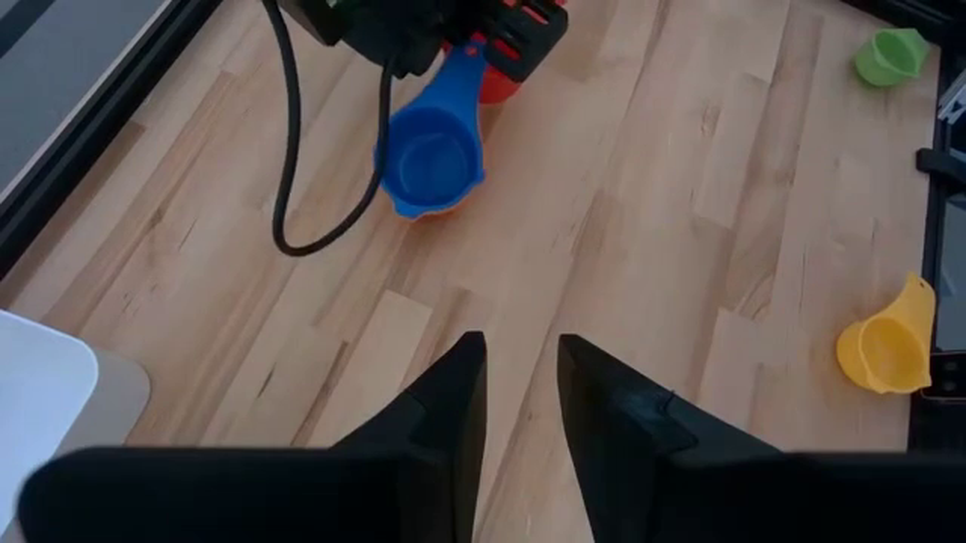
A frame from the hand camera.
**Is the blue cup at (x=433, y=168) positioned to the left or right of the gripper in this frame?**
Hmm, left.

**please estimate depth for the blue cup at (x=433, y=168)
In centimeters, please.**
About 35cm.

